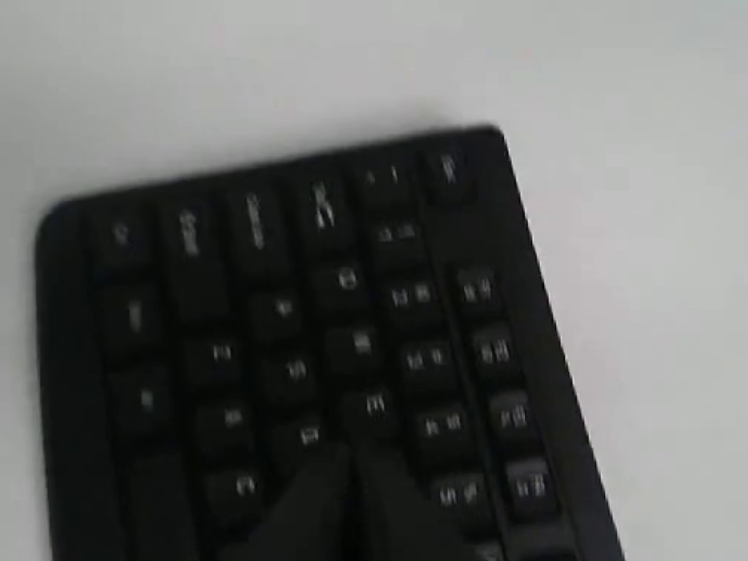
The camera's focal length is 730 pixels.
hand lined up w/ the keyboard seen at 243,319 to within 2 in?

Yes.

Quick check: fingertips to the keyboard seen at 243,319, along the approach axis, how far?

3.5 in.

